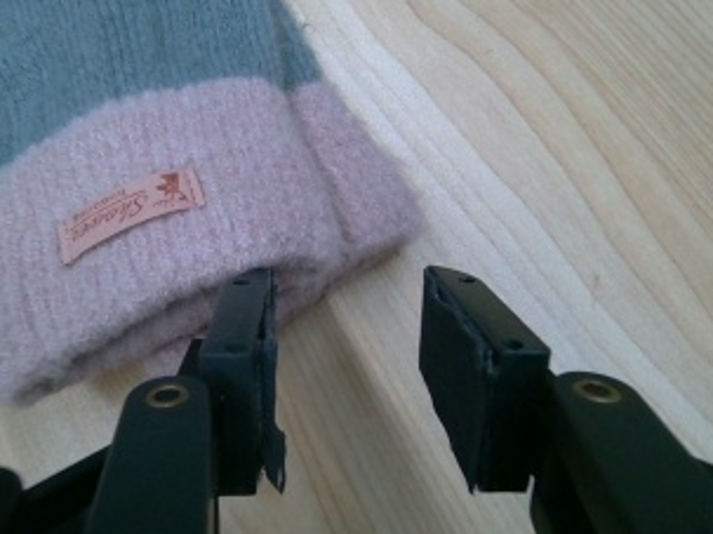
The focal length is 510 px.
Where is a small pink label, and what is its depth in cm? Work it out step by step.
Location: (165, 194)
Edges: (59, 241), (197, 180)
Size in the image = √((197 - 59)² + (241 - 180)²) = 151 px
Actual size ≈ 3.7 cm
Distance = focal length · actual size / size in the image = 510 · 3.7 / 151 = 12.5 cm
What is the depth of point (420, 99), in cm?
15.1
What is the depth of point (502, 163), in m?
0.147
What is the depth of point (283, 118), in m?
0.136
